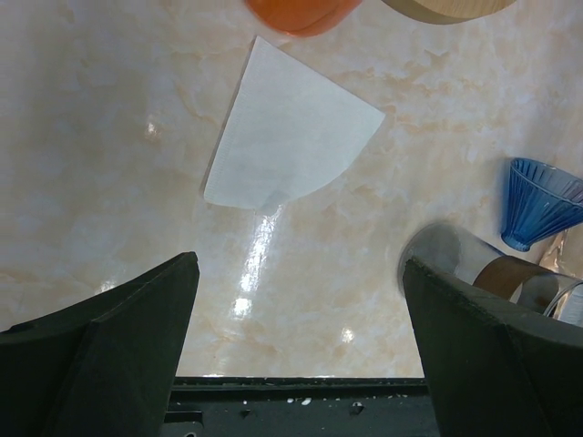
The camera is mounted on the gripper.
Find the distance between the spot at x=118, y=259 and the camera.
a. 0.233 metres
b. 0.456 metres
a
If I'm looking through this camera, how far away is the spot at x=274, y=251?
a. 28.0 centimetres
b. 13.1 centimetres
a
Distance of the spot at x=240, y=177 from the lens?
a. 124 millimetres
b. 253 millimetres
b
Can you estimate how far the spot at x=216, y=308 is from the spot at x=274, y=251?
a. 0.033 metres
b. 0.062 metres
b
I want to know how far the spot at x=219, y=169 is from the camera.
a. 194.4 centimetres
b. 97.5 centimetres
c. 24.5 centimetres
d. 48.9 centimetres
c
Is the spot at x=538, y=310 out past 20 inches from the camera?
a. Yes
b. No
b
